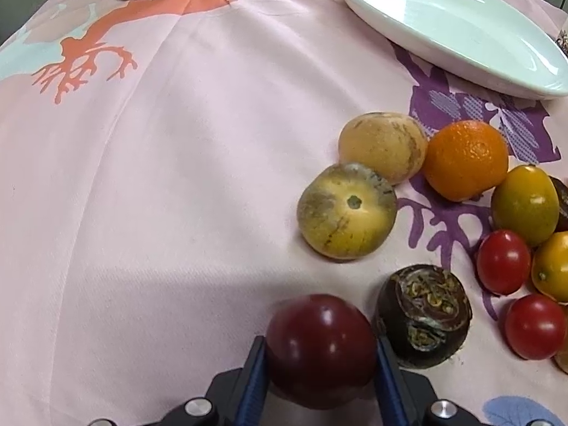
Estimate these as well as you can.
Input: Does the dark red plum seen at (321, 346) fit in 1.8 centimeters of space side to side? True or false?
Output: false
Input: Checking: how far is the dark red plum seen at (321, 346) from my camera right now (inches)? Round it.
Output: 4 inches
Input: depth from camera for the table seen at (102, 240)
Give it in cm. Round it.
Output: 13 centimeters
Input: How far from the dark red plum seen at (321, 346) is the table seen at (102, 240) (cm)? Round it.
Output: 11 centimeters
